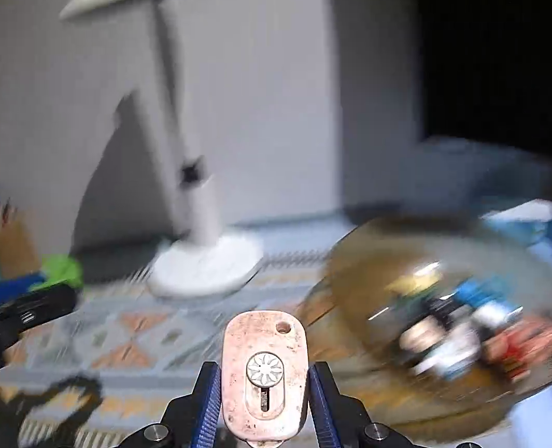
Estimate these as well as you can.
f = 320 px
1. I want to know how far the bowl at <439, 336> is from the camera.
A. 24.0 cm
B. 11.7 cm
A. 24.0 cm
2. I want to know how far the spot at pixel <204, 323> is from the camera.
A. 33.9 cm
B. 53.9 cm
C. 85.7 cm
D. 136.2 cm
A. 33.9 cm
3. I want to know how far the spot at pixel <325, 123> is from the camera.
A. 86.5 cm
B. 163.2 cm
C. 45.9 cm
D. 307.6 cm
C. 45.9 cm
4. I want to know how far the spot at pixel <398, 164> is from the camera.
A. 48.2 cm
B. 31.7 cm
A. 48.2 cm
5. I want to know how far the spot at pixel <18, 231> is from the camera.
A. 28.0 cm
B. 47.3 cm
B. 47.3 cm
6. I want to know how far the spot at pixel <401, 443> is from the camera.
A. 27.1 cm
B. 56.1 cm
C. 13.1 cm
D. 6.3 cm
D. 6.3 cm
